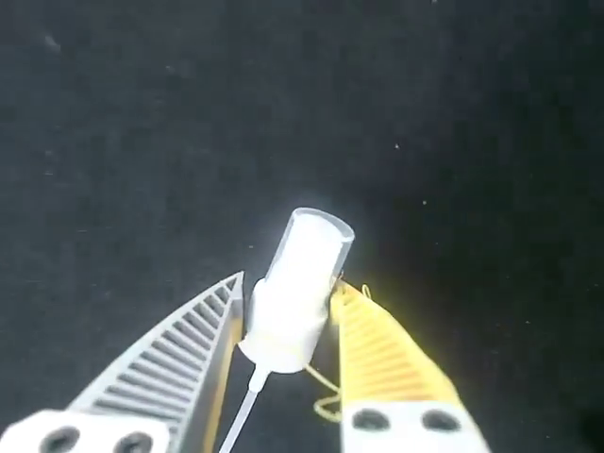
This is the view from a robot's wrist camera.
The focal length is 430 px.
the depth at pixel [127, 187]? Around 0.144 m
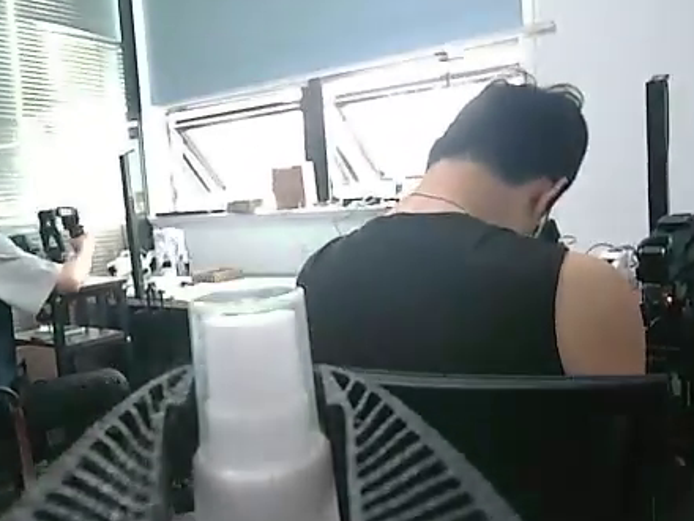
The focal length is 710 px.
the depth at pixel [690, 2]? Around 1.734 m
